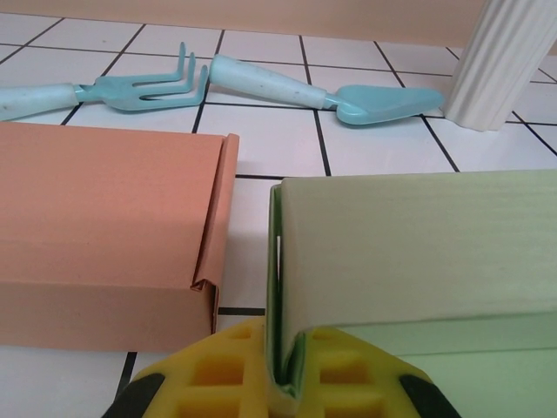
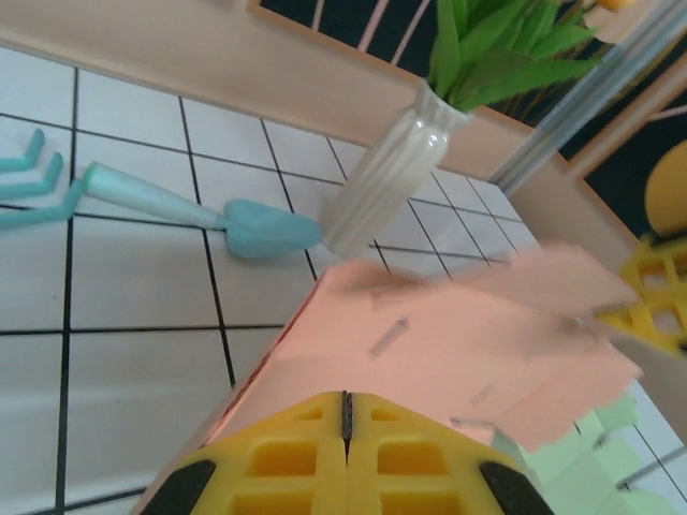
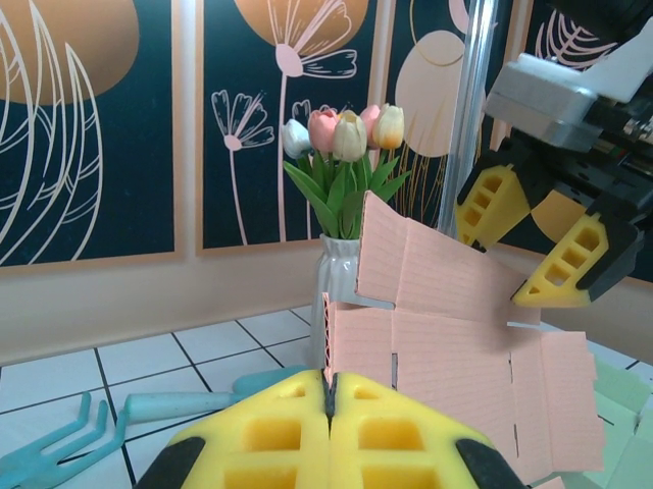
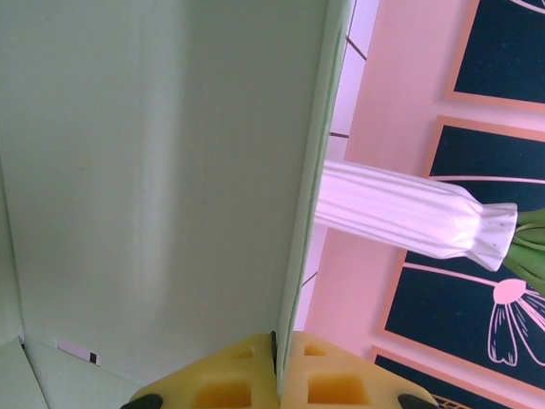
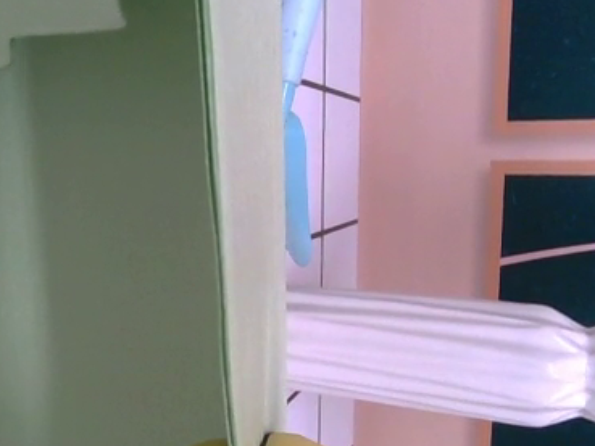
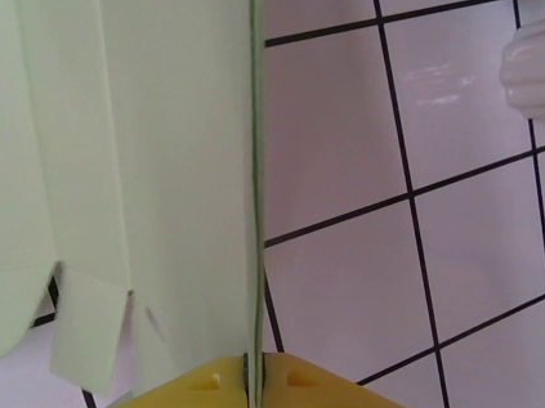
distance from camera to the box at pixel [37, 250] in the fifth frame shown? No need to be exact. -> 12 cm
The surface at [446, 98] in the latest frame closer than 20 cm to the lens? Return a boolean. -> false
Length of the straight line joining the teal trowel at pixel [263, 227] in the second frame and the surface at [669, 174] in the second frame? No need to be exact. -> 64 cm
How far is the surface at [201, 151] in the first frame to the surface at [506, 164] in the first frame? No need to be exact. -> 24 cm
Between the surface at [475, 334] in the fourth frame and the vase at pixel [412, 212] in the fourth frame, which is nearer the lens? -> the vase at pixel [412, 212] in the fourth frame
